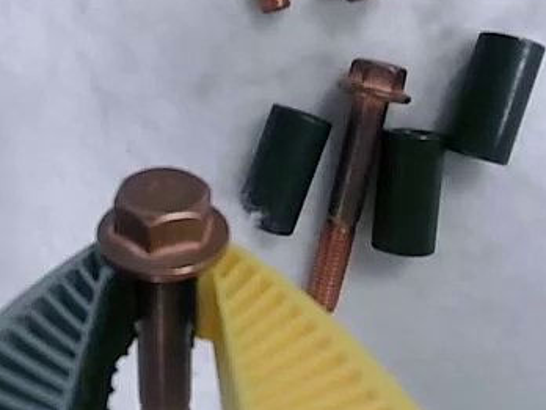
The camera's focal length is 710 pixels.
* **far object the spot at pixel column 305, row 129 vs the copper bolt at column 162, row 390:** the spot at pixel column 305, row 129
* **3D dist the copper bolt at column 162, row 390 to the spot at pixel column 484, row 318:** 0.127 metres
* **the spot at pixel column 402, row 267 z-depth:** 0.224 metres
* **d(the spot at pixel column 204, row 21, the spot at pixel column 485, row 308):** 0.122 metres
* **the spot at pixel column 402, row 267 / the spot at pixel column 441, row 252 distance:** 0.013 metres
